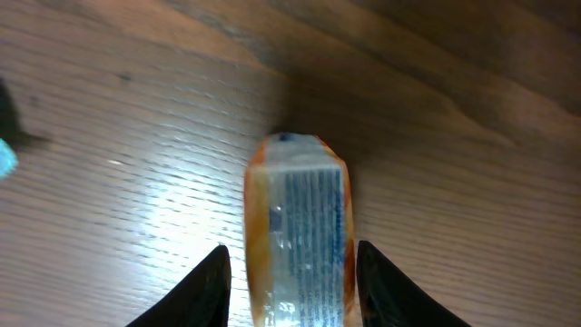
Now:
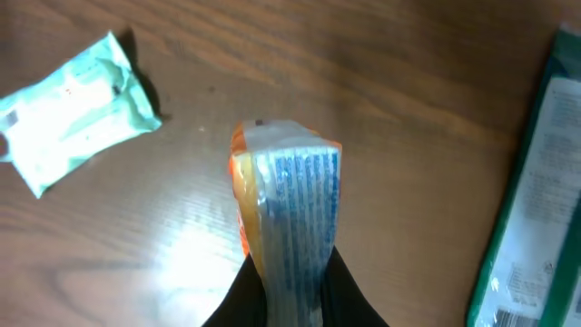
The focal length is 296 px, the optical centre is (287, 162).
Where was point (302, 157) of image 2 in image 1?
moved
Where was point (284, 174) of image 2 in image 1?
moved
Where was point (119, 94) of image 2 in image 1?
out of view
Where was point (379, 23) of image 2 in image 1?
out of view
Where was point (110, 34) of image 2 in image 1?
out of view
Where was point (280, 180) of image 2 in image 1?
moved
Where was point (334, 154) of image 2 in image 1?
moved
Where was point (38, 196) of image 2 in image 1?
out of view
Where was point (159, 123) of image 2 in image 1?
[14, 156]
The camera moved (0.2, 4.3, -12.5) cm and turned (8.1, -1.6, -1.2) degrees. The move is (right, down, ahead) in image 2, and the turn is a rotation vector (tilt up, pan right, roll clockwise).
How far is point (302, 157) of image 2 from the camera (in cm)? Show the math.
Same point in image 1: it moved, so can't triangulate
Depth: about 6.8 cm
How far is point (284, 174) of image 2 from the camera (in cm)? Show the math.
Same point in image 1: it moved, so can't triangulate
Depth: about 6.7 cm
